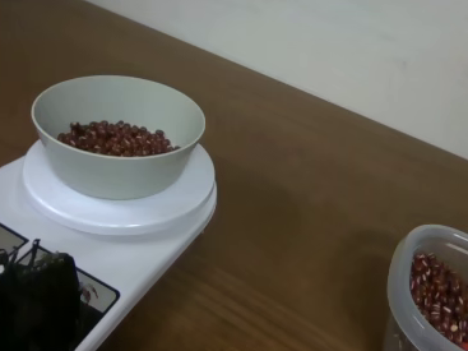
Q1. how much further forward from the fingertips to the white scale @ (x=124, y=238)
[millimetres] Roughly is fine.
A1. 155mm

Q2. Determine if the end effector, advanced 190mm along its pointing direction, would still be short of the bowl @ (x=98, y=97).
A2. yes

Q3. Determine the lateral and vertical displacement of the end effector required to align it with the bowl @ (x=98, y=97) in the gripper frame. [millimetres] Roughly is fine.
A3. left by 157mm, down by 50mm

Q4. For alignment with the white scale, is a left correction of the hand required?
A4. yes

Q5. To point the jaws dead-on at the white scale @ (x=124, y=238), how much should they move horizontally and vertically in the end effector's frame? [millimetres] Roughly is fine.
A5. left by 111mm, down by 117mm

